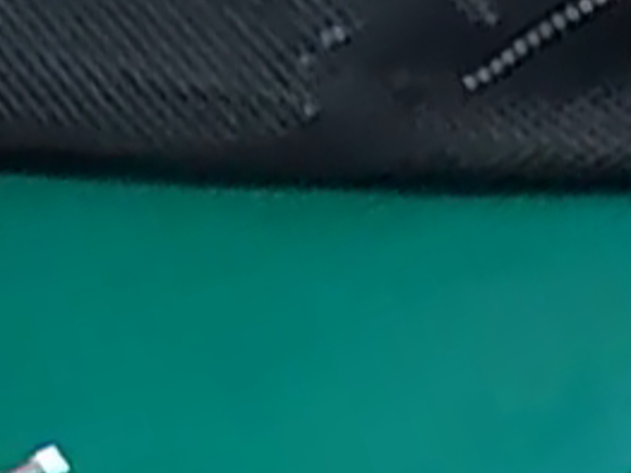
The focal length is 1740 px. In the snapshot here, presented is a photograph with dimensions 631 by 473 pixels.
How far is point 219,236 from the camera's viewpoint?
47.6 cm

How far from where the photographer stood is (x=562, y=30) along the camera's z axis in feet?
1.567

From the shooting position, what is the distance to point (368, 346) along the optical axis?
0.443 metres

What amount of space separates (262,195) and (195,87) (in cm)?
3.6

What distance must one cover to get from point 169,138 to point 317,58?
0.162ft

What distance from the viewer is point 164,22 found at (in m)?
0.495

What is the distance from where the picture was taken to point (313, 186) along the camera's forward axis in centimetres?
48.6

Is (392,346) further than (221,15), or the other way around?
(221,15)

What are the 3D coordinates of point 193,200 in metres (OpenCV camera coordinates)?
(-0.035, -0.010, 0.496)

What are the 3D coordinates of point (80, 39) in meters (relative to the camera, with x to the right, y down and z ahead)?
(-0.068, -0.057, 0.505)

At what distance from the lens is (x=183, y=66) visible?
0.493 metres

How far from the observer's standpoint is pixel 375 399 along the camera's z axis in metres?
0.435

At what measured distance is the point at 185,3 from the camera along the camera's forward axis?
19.42 inches

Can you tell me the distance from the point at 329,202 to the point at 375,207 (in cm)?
1.3

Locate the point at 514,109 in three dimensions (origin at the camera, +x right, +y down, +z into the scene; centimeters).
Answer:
(5.3, -3.4, 47.7)

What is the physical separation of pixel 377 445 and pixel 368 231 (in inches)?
2.64

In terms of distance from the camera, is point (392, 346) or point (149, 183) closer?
point (392, 346)

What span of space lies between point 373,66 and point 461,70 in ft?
0.079

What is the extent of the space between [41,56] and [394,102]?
107 mm

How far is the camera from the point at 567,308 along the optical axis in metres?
0.447
